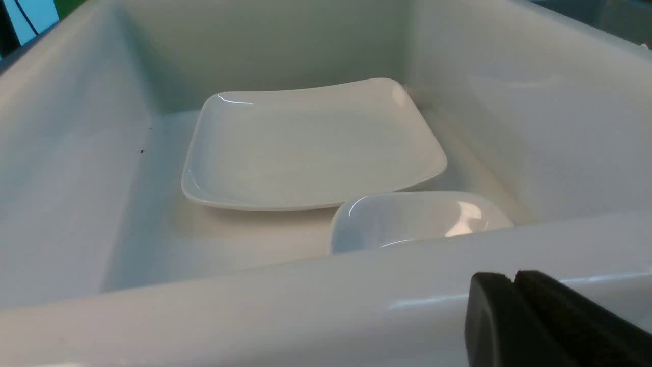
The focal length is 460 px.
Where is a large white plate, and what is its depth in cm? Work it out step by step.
Location: (302, 148)
Edges: (186, 157), (433, 135)
Apparent size = sqrt((433 - 186)**2 + (157 - 135)**2) = 248 px
Actual size ~ 24.9 cm
Depth = focal length * actual size / apparent size = 460 * 24.9 / 248 = 46.2 cm
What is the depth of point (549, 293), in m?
0.097
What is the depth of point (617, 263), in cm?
14.6
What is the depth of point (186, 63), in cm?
56.3
